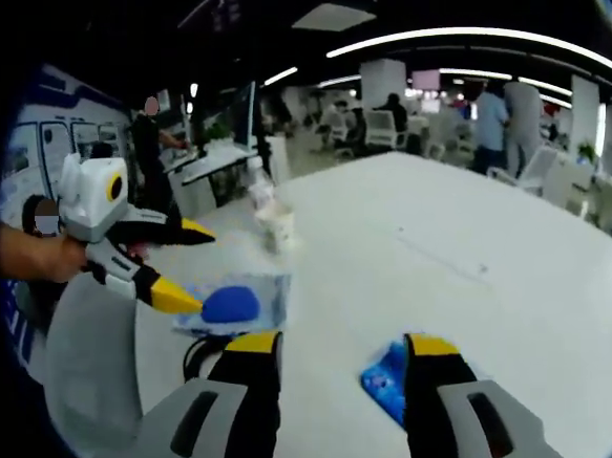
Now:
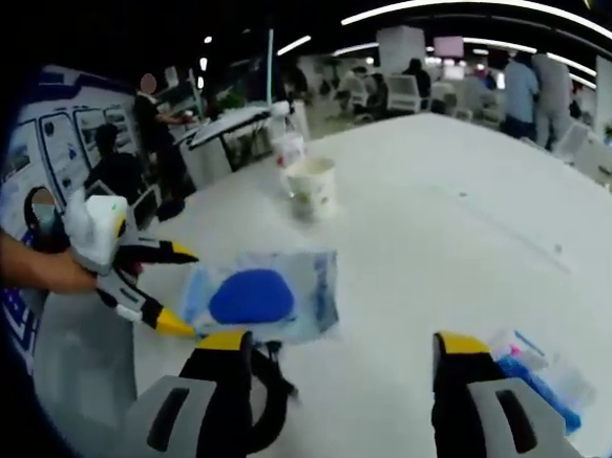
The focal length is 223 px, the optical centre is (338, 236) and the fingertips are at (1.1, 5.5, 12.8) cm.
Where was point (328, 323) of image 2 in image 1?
[280, 323]
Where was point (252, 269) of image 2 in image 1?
[231, 286]
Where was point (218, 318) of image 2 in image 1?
[205, 318]
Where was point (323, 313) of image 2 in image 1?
[279, 320]
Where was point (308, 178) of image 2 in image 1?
[272, 221]
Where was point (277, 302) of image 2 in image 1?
[248, 309]
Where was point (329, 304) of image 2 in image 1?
[283, 313]
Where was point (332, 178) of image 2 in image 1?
[291, 221]
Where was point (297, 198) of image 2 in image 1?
[266, 234]
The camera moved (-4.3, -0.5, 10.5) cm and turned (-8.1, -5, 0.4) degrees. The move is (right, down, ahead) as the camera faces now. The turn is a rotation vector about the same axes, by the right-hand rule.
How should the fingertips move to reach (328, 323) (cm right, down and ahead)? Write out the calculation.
Match in image 1: (280, 323)
Lens distortion: too large to triangulate
Depth by eye ≈ 19.6 cm
Right of the camera ≈ -0.9 cm
Down from the camera ≈ 8.1 cm
Offset = (right, down, depth) − fingertips = (-0.9, 8.1, 19.6) − (1.1, 5.5, 12.8) = (-2.0, 2.6, 6.8) cm
Between the fingers? no
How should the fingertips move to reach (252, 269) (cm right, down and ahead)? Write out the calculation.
Match in image 1: (231, 286)
Lens distortion: too large to triangulate
Depth by eye ≈ 27.5 cm
Right of the camera ≈ -11.2 cm
Down from the camera ≈ 4.4 cm
Offset = (right, down, depth) − fingertips = (-11.2, 4.4, 27.5) − (1.1, 5.5, 12.8) = (-12.3, -1.1, 14.7) cm
Between the fingers? no
